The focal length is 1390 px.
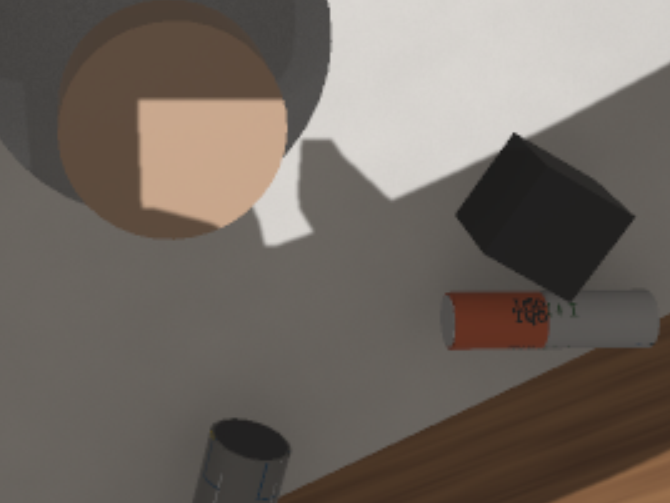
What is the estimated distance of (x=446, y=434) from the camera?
382 millimetres

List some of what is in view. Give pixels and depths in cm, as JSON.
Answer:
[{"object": "bottle", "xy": [153, 48], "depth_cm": 17.5}, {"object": "cube", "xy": [543, 218], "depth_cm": 33.4}, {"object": "battery", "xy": [548, 319], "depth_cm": 35.7}]

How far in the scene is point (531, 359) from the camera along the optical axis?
1.235ft

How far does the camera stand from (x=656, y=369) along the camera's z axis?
0.385 m

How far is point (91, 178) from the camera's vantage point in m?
0.181

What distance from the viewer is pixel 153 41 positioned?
0.175 meters

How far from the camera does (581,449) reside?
39.1 cm
